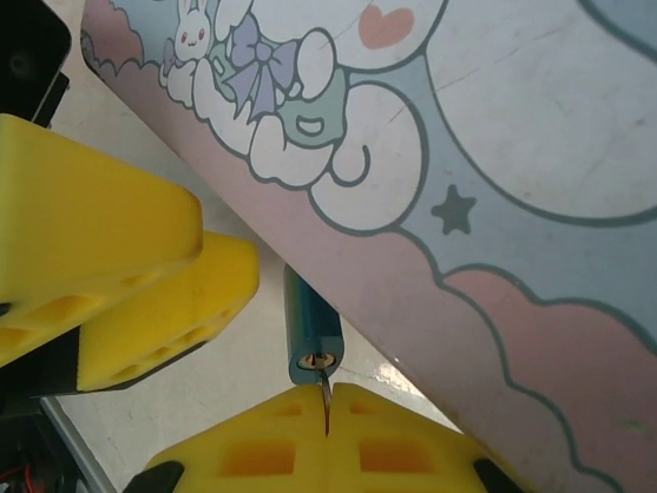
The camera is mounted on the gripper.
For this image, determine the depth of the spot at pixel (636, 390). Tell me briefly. Maybe 0.047 m.
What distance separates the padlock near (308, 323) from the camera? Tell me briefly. Looks like 0.091 m.
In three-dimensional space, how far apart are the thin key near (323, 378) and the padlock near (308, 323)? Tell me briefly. approx 0.012 m
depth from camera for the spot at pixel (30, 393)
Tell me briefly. It's 0.133 m away.
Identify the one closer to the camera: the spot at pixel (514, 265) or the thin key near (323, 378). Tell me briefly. The spot at pixel (514, 265), I think.
